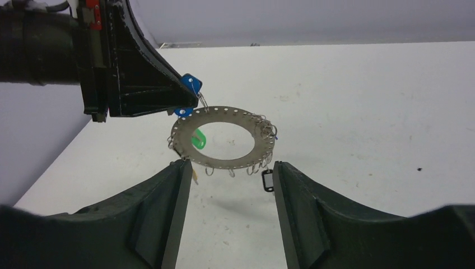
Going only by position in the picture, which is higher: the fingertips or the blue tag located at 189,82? the blue tag located at 189,82
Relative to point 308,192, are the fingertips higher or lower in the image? higher
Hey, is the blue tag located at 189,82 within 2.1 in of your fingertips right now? no
